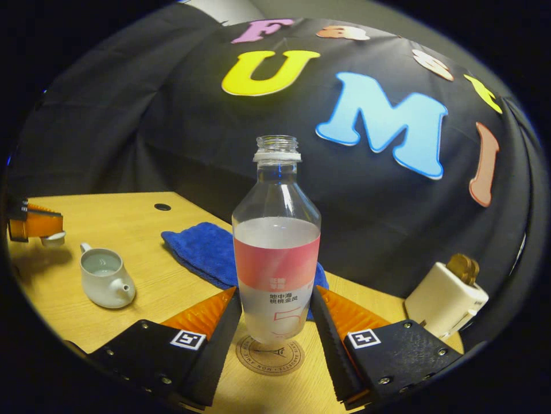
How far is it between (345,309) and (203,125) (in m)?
0.708

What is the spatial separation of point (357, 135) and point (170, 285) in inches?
22.15

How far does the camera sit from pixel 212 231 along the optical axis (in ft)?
1.336

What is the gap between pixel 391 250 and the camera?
408 millimetres

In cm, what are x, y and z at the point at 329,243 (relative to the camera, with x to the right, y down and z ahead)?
(14.5, 11.1, 47.2)

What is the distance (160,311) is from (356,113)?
2.115ft

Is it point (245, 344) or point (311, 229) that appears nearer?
point (311, 229)

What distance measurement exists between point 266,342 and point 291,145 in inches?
6.90

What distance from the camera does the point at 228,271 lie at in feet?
0.921

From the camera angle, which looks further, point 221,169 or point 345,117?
point 221,169

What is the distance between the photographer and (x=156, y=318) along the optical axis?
15.2 centimetres

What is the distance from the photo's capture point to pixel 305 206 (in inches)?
4.07

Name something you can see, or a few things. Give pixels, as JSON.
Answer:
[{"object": "uncapped water bottle", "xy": [276, 253]}, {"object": "coaster", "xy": [270, 355]}, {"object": "white box", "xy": [443, 299]}]

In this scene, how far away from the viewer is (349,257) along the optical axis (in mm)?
452

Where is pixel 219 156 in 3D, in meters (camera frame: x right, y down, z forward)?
(-0.188, -0.196, 0.578)

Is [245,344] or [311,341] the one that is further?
[311,341]

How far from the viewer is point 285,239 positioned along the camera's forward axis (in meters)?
0.093

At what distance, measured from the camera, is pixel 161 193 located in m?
0.681
